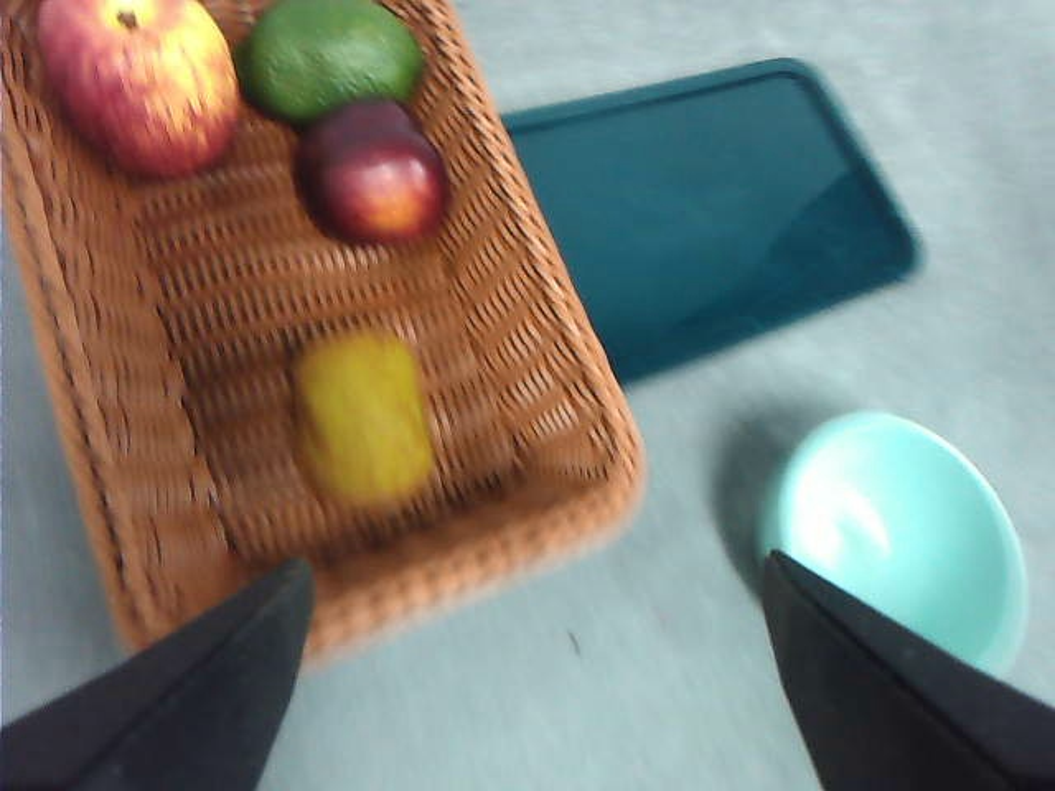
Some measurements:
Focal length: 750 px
Question: To pick up the yellow-brown fruit located at (365, 417), how wide is it across? Use a full sentence.
Answer: The width of the yellow-brown fruit located at (365, 417) is 50 mm.

Question: how far between the dark red fruit located at (375, 170) and the red-yellow apple located at (140, 79)
Use a full sentence.
Answer: distance from the dark red fruit located at (375, 170) to the red-yellow apple located at (140, 79) is roughly 91 mm

